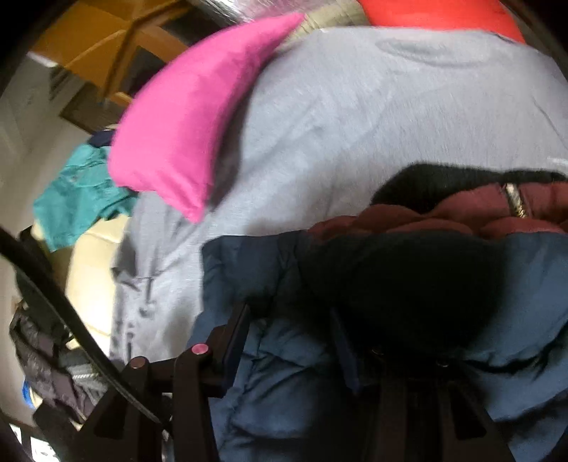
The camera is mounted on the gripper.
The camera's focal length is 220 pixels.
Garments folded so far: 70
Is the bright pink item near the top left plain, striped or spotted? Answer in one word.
Plain
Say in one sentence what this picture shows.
A gripper's dark fingers are held over a dark blue padded garment lying on a grey fabric surface.
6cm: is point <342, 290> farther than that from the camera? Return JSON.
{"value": true}
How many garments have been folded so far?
70 garments
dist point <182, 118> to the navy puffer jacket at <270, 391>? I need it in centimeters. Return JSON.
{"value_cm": 30.6}
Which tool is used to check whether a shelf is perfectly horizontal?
A spirit level
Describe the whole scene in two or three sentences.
A dark blue quilted garment with a maroon and black section lies on grey fabric, with black gripper fingers in front of it. A bright pink item sits at the upper left, with something teal further to the left and a red-orange item at the top right. The left edge is cluttered and blurry.
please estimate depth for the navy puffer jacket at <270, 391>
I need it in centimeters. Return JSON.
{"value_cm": 10.5}
